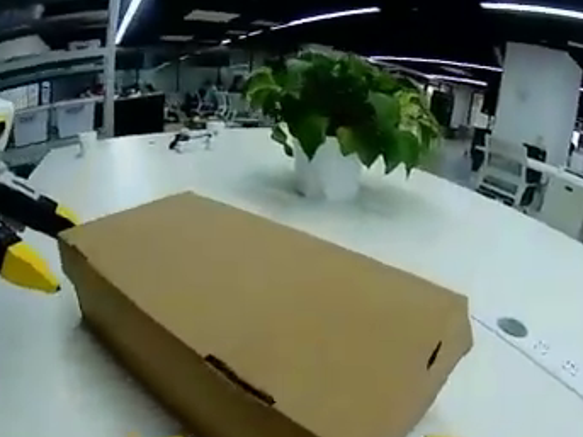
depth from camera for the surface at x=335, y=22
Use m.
5.841

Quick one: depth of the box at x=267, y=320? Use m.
0.175

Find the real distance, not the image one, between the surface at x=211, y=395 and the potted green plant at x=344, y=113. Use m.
0.538

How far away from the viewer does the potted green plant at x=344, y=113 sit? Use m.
0.605

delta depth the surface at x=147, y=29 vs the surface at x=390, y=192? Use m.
5.042

